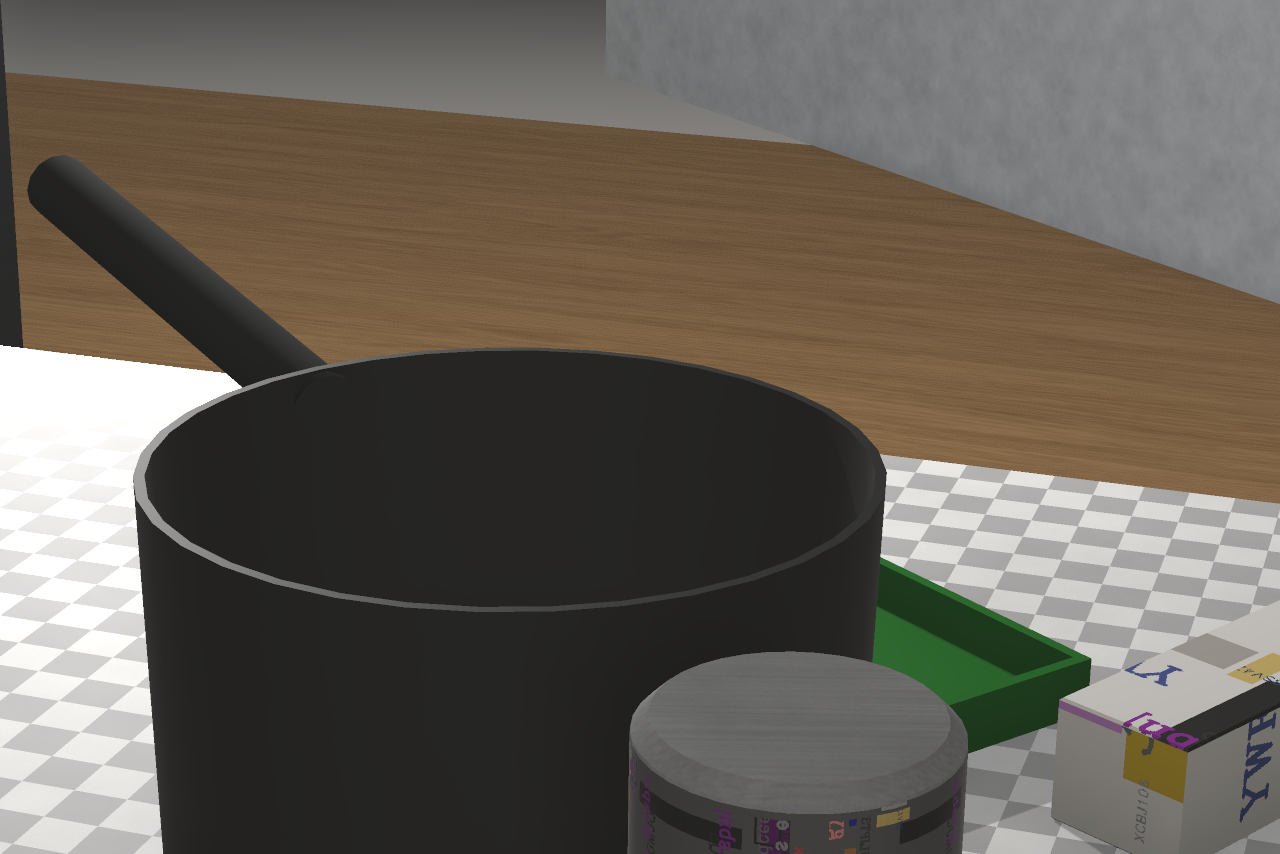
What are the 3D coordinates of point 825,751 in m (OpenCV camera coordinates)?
(0.039, 0.069, 0.573)

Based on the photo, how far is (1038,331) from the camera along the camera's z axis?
437.8 cm

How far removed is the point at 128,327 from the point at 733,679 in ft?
12.543

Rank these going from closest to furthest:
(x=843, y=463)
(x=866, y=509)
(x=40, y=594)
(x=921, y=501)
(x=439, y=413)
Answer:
(x=866, y=509)
(x=843, y=463)
(x=439, y=413)
(x=40, y=594)
(x=921, y=501)

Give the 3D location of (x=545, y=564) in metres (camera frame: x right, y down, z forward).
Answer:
(-0.029, 0.043, 0.834)

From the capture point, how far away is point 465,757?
0.641 metres

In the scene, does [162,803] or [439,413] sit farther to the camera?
[439,413]

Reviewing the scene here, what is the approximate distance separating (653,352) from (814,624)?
357.9 centimetres

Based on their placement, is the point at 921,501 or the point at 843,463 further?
the point at 921,501

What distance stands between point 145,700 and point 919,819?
1.151 ft

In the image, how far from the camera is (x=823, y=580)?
26.31 inches

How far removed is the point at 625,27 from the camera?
6.068 m

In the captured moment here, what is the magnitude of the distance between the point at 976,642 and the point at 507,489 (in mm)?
167

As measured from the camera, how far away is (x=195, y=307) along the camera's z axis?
32.65 inches

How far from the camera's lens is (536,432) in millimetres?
820

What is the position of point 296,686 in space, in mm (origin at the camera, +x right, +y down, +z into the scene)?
(-83, 62, 648)

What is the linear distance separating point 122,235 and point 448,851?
29.3 cm

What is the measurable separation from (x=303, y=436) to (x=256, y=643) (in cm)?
15.1

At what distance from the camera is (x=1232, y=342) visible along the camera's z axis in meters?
4.337

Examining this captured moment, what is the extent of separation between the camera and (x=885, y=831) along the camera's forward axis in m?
0.562

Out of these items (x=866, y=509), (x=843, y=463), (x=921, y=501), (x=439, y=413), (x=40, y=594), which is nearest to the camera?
(x=866, y=509)

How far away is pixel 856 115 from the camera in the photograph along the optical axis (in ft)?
17.780
